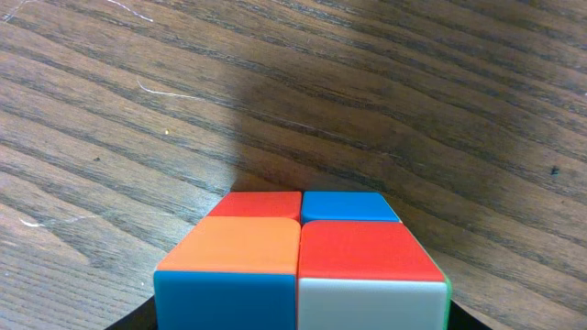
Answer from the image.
The segment joining the colour cube near x=298, y=266 and the spot at pixel x=328, y=104 has a length of 5 cm.
The z-distance from the camera to the spot at pixel x=490, y=137 is 9 cm.
Of the spot at pixel x=194, y=59 and the colour cube near x=298, y=266, the one sitting further away is the spot at pixel x=194, y=59.
The distance of the spot at pixel x=194, y=59 from the spot at pixel x=240, y=14 is about 2 cm.
Looking through the camera, the spot at pixel x=486, y=299 is about 10 cm away.
From the viewpoint of this photo, the spot at pixel x=264, y=16 is 9 cm away.
The range from the camera to the spot at pixel x=331, y=18 is 9 cm.
From the lens, the spot at pixel x=328, y=104 is about 9 cm away.
